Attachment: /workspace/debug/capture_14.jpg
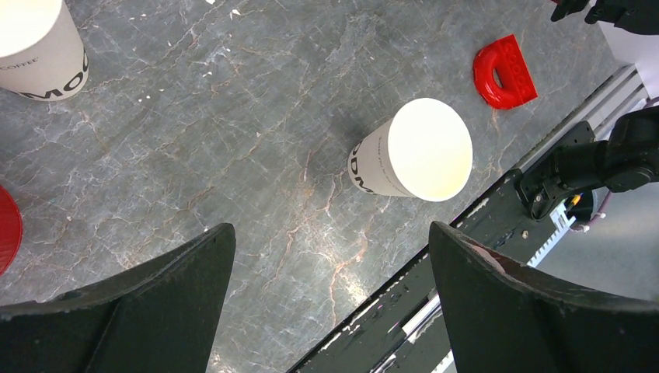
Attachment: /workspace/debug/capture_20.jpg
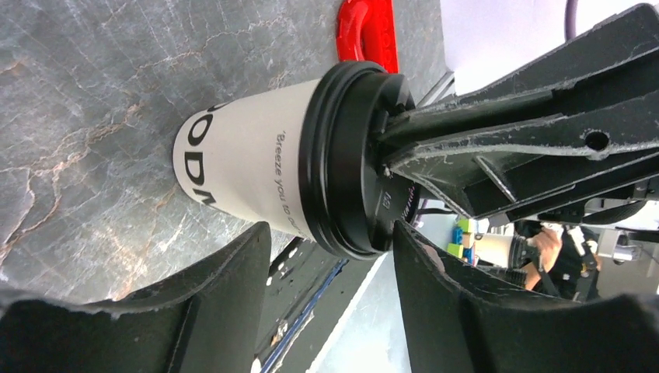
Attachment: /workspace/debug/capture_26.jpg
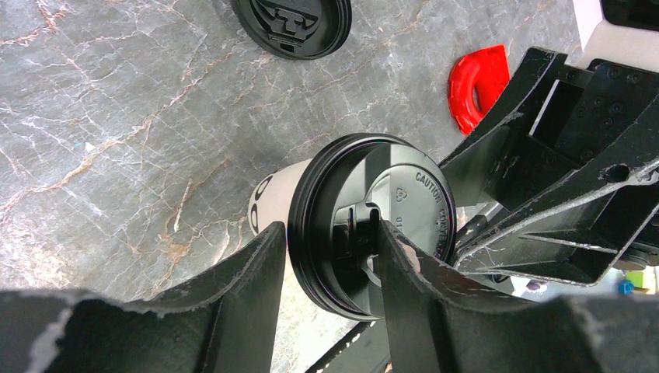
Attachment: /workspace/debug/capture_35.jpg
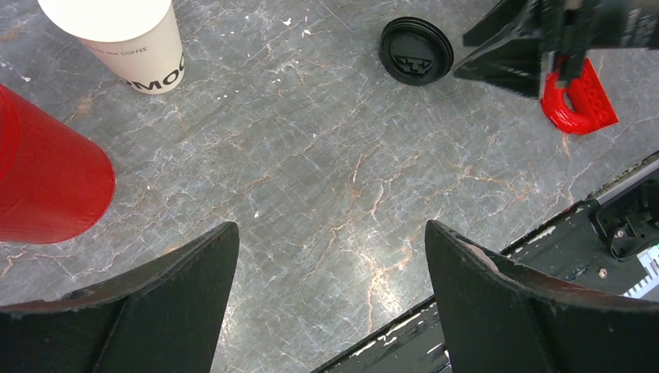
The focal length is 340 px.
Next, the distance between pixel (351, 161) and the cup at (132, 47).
Roughly 8.8 inches.
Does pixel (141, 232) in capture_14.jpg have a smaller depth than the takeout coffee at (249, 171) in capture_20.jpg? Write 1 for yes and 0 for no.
0
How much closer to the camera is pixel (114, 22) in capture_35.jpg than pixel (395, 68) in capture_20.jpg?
5.0 inches.
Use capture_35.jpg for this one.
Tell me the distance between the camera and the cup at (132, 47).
Roughly 10.0 inches.
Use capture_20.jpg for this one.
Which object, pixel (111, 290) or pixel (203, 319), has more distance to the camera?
Pixel (111, 290).
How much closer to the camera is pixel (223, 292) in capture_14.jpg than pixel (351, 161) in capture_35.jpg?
9.5 inches.
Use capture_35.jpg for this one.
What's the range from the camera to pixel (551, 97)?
Roughly 17.1 inches.
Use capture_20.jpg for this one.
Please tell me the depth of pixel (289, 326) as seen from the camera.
Roughly 11.3 inches.
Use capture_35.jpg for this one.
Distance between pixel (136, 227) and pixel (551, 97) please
Roughly 20.1 inches.
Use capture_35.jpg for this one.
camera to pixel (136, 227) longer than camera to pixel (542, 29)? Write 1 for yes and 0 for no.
1
